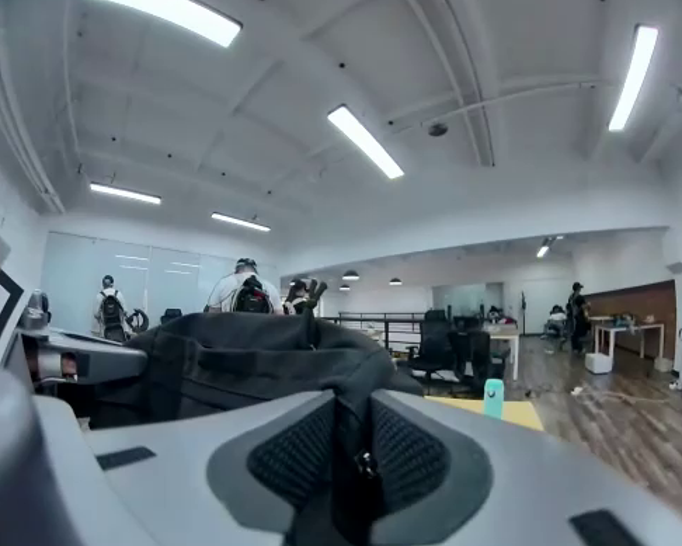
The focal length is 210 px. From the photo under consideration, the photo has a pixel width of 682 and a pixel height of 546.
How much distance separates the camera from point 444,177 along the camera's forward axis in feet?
10.989

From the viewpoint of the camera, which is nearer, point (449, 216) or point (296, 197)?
point (449, 216)

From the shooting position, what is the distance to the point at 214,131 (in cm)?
273.9

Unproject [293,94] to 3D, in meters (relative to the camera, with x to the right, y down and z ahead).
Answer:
(-0.629, -2.259, 2.258)

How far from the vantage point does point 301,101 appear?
2366 mm

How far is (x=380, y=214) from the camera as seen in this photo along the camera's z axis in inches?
160.19

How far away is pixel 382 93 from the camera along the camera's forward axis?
2.169 meters

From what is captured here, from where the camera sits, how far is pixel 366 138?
1930 mm

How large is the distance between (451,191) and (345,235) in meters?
2.274

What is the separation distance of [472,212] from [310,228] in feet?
12.087

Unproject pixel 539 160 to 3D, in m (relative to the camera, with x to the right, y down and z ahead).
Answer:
(3.096, -1.866, 2.347)

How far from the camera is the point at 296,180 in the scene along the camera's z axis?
4253 mm

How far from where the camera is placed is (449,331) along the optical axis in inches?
83.66

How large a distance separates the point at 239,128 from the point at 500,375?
4867mm

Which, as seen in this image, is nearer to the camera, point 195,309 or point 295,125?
point 295,125

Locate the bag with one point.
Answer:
[244,354]

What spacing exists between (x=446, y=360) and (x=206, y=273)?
506.6 centimetres
